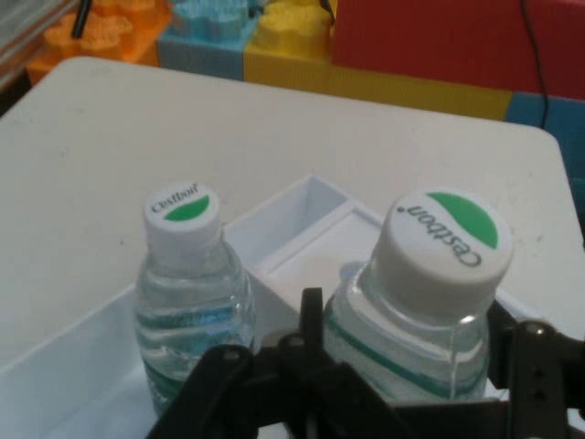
[request] What's the depth to the held bottle @ [429, 283]? Roughly is fine. Say it as you would aloud. If something is missing from the image, reply "unknown".
[reply] fourteen centimetres
[request] Work out how far point [239, 241] is from point [209, 368]. Roughly is fine. Say it as you would aloud.
[reply] twenty-seven centimetres
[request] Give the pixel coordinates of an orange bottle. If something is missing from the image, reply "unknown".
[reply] unknown
[request] Can you measure point [194, 291] to point [336, 242]? Roughly is fine. Say it as you would aloud.
[reply] fifteen centimetres
